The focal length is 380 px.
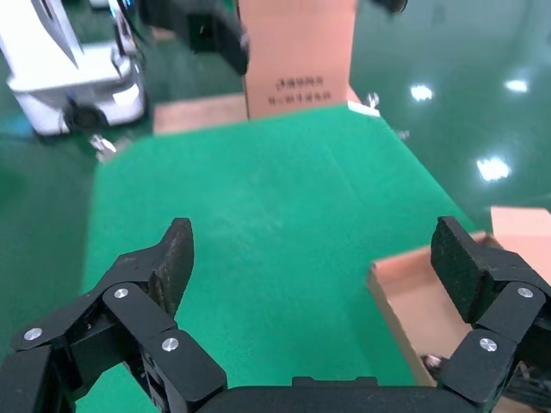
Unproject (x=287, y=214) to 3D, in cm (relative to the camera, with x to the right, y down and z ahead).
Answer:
(2.0, 1.4, 62.5)

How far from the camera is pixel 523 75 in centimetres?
215.5

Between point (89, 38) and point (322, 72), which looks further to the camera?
point (89, 38)

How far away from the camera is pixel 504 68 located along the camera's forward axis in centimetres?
221.9

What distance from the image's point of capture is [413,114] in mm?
1941

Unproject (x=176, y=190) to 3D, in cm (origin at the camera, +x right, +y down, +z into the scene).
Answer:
(-17.8, -2.8, 68.2)

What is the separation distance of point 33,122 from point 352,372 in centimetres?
220.3

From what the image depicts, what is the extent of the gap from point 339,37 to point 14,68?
1575 mm

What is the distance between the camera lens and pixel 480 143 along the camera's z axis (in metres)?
1.741

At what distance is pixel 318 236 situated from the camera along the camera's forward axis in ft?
1.931

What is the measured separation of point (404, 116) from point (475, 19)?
4.853ft

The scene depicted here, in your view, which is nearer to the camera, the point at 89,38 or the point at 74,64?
the point at 74,64

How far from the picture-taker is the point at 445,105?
6.499 feet

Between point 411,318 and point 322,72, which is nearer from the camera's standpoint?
point 411,318

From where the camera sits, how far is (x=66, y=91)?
1.955 m

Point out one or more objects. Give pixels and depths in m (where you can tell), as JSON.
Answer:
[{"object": "box", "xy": [394, 297]}, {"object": "tall cardboard carton", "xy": [299, 51], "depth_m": 1.385}]

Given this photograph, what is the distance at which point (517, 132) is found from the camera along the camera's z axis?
1.778 meters

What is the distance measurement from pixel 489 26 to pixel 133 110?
8.212 feet
